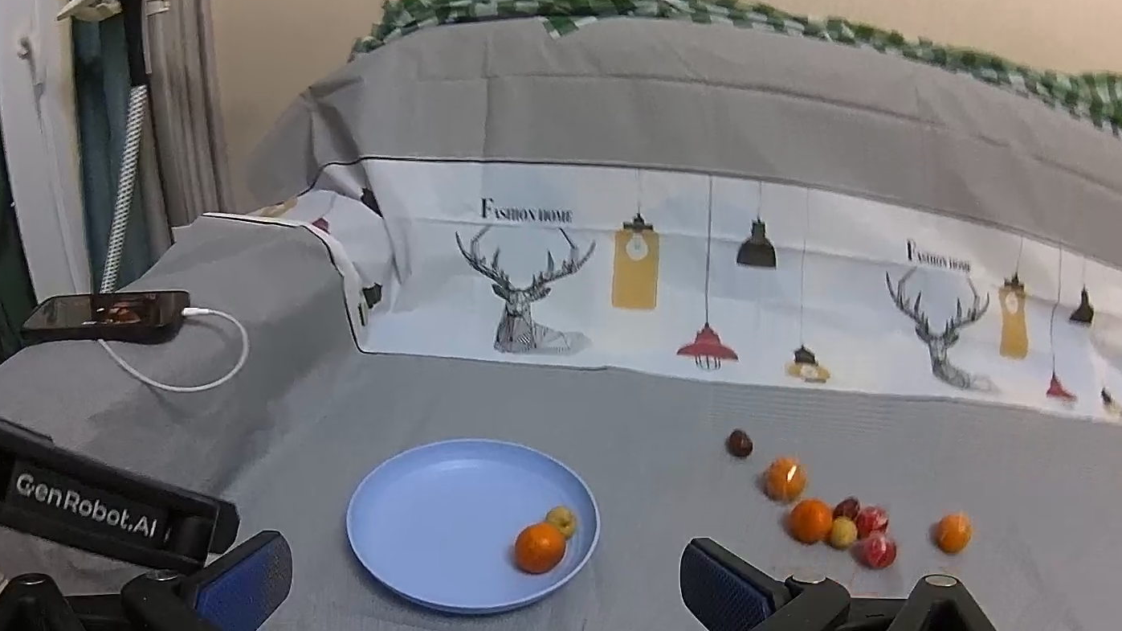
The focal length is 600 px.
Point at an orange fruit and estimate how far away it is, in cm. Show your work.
Pixel: (539, 547)
Edge pixels: (514, 548), (565, 548)
Span in pixels = 565 - 514 = 51 px
True span ≈ 3.7 cm
Depth = focal length · true span / span in pixels = 600 · 3.7 / 51 = 43.5 cm
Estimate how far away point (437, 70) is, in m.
0.77
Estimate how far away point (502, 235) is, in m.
0.81
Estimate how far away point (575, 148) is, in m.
0.76
